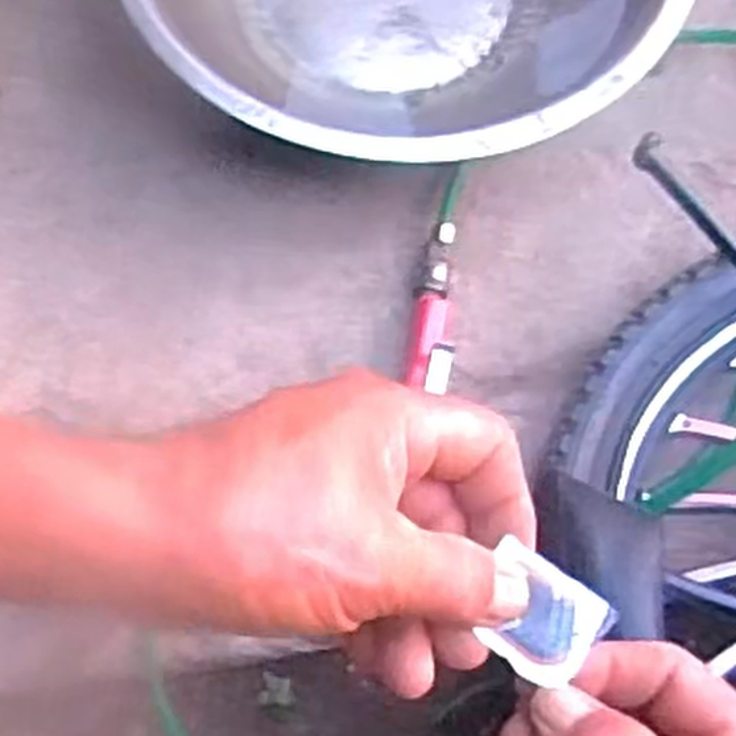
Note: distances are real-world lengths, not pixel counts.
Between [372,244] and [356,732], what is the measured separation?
0.315 metres

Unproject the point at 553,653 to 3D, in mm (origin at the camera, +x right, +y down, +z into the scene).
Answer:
(54, 86, 310)

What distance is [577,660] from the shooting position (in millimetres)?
309

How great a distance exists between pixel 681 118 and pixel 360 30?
23.1 cm

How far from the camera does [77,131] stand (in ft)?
2.266

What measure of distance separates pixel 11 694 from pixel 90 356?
21.5cm

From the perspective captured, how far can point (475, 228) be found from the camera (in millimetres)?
713

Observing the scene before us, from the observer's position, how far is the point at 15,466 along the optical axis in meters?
0.250

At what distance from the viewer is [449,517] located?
0.320 metres

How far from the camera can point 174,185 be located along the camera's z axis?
68.0 centimetres

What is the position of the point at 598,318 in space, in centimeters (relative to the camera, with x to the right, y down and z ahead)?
(14.7, -3.1, 69.8)

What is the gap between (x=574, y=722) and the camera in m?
0.293

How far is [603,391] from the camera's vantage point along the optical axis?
2.051 ft

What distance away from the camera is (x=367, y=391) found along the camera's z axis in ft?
0.959

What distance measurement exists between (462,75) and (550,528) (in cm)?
37.1

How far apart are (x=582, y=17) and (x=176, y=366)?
371 millimetres

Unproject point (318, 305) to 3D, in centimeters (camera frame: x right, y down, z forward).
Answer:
(-3.4, -4.0, 66.8)
